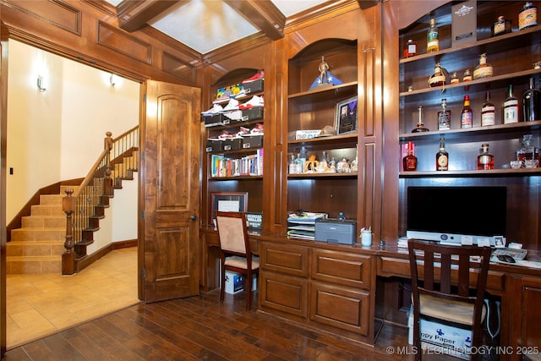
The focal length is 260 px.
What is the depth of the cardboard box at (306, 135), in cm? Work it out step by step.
Opposite edges: (288, 135), (320, 132)
Physical size ≈ 35.1 cm
Apparent size = √((320 - 288)² + (135 - 132)²) = 32 px
Depth = focal length × physical size / apparent size = 260 × 35.1 / 32 = 285.2 cm
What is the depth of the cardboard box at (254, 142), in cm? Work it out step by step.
Opposite edges: (242, 142), (263, 140)
Physical size ≈ 25.4 cm
Apparent size = √((263 - 242)² + (142 - 140)²) = 21 px
Depth = focal length × physical size / apparent size = 260 × 25.4 / 21 = 314.5 cm
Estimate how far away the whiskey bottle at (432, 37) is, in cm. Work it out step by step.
Opposite edges: (432, 18), (432, 51)
Physical size ≈ 29.0 cm
Apparent size = 51 - 18 = 33 px
Depth = focal length × physical size / apparent size = 260 × 29.0 / 33 = 228.5 cm
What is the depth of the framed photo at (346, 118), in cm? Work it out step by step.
Opposite edges: (347, 99), (346, 133)
Physical size ≈ 35.1 cm
Apparent size = √((347 - 346)² + (133 - 99)²) = 34 px
Depth = focal length × physical size / apparent size = 260 × 35.1 / 34 = 268.4 cm
